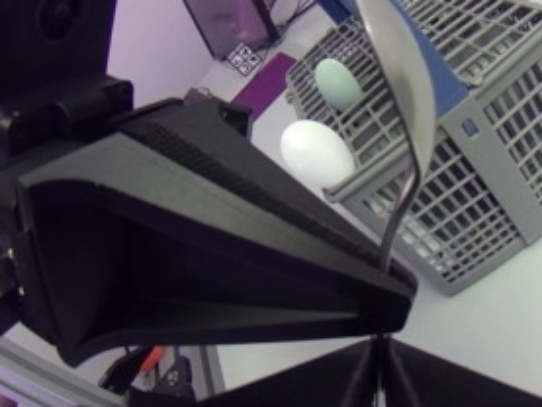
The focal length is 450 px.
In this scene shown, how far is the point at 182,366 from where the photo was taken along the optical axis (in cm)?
38.9

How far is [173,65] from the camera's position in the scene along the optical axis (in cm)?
188.0

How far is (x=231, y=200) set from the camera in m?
0.094

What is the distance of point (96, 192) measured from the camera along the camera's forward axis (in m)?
0.085

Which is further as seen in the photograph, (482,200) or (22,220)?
(482,200)

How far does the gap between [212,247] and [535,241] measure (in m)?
0.231

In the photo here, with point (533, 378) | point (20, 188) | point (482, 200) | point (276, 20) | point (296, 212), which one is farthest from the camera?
point (276, 20)

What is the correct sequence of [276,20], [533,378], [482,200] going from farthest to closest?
[276,20], [482,200], [533,378]

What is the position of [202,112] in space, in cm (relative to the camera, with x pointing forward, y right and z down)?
(12.6, -2.0, -2.6)

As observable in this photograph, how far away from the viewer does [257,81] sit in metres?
0.967

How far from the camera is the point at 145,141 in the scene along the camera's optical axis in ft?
0.361

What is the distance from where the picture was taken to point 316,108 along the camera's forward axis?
0.299 m

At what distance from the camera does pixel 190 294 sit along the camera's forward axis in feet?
0.337

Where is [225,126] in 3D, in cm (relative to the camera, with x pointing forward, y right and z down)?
(12.5, -1.3, -2.2)

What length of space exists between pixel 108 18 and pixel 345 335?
0.114 meters

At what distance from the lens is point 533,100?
189 mm

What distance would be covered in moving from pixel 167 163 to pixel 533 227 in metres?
0.219

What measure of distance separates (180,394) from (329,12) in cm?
35.6

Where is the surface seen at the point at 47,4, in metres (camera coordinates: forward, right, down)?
(0.105, -0.066, -0.055)

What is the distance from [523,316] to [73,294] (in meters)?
0.230

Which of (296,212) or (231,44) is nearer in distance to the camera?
(296,212)

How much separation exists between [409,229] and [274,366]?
0.196 meters
